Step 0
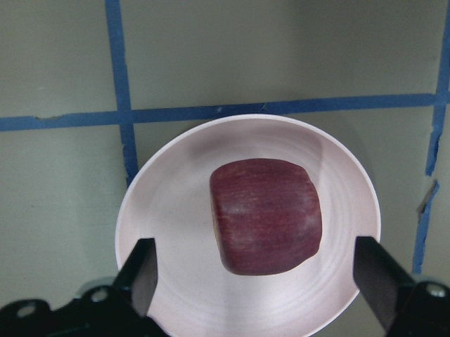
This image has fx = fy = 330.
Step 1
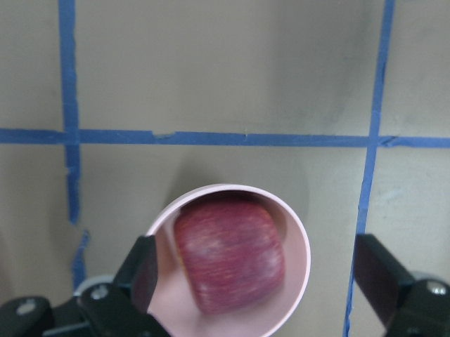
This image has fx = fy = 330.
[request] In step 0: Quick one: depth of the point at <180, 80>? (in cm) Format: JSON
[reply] {"estimate_cm": 23.5}
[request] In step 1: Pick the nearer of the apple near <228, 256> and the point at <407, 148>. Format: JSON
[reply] {"estimate": "apple near <228, 256>"}
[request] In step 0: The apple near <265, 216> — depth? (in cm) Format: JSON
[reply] {"estimate_cm": 18.4}
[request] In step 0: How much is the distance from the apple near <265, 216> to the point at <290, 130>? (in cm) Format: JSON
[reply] {"estimate_cm": 7.1}
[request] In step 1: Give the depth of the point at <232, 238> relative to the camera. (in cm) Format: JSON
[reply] {"estimate_cm": 20.5}
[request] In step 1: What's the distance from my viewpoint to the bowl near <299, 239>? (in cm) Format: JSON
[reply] {"estimate_cm": 23.0}
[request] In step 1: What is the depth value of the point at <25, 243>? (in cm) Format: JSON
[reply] {"estimate_cm": 23.2}
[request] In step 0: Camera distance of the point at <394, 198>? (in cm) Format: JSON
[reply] {"estimate_cm": 27.4}
